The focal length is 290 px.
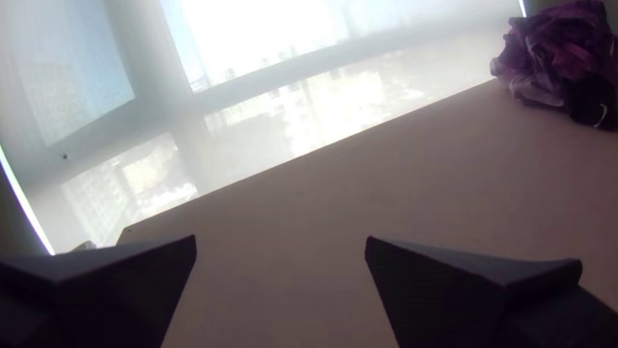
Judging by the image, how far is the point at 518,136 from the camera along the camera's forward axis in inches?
14.48

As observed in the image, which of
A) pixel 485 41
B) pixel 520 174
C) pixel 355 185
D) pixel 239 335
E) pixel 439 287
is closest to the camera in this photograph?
pixel 439 287

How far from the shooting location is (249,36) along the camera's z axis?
621mm

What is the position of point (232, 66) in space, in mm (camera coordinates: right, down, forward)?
(-175, -252, 633)

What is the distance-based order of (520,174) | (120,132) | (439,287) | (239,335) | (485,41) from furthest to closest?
(485,41) → (120,132) → (520,174) → (239,335) → (439,287)

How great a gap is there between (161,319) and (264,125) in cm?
64.8

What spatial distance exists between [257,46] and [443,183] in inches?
20.43

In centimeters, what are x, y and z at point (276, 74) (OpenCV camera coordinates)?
(-7.5, -23.9, 66.8)

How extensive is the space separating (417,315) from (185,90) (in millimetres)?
672

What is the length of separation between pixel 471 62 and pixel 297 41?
60.3 cm

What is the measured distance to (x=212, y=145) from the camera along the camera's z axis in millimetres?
676

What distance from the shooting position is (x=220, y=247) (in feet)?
1.132

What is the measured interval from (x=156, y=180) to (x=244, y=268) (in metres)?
0.488

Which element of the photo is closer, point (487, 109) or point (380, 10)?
point (487, 109)

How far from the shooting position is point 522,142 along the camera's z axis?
350 mm

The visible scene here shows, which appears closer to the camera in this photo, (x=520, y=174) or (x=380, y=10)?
(x=520, y=174)

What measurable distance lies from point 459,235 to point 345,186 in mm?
181

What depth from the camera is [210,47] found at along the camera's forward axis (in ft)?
1.978

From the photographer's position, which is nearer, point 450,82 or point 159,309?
point 159,309

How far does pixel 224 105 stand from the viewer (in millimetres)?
655

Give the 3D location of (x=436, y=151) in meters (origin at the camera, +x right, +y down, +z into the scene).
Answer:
(0.194, -0.033, 0.410)

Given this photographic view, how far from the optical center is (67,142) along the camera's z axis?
0.553m

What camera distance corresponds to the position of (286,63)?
2.187 feet
